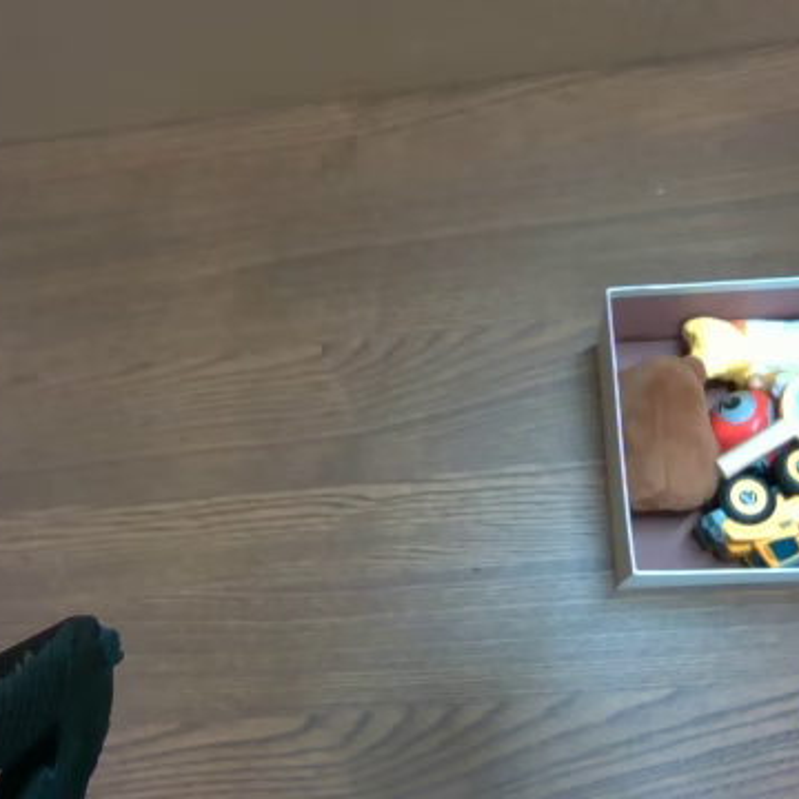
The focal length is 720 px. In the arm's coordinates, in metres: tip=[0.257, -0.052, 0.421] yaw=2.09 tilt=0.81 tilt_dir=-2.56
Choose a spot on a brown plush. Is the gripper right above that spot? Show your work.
Brown plush: pixel (669, 436)
Going straight down, the gripper lands at: (503, 664)
Offset right in the image ≈ 0.108 m
Offset up in the image ≈ 0.138 m
Image right, in the arm's axes = (cos(yaw), sin(yaw)) = (cos(2.09), sin(2.09)) = (-0.496, 0.868)
Image up, in the arm's axes = (-sin(yaw), cos(yaw)) = (-0.868, -0.496)
Move = offset right * image right + offset up * image up = 0.108 * (-0.496, 0.868) + 0.138 * (-0.868, -0.496) = (-0.173, 0.025) m
Target = tip + move = (0.257, -0.052) + (-0.173, 0.025) = (0.084, -0.027) m
Distance to move = sqrt((-0.173)^2 + 0.025^2) = 0.175 m
Lined up (within 0.02 m)? 0.175 >= 0.02, so no
